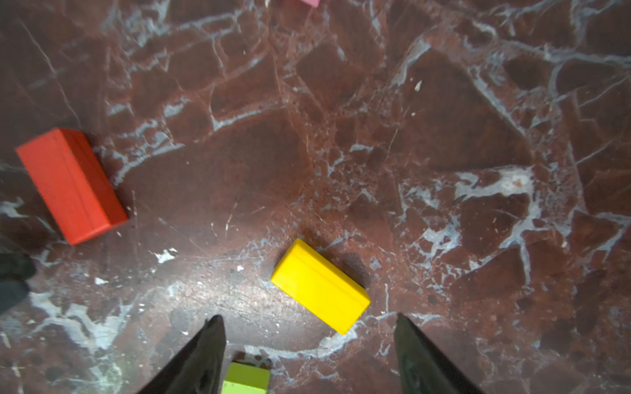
the yellow block located at [305, 275] grasp width (metres) ... 0.03
point-to-point distance the red block located at [58, 158]–the yellow block located at [305, 275] (metres) ... 0.16
the yellow block located at [305, 275] overall length (metres) ... 0.06
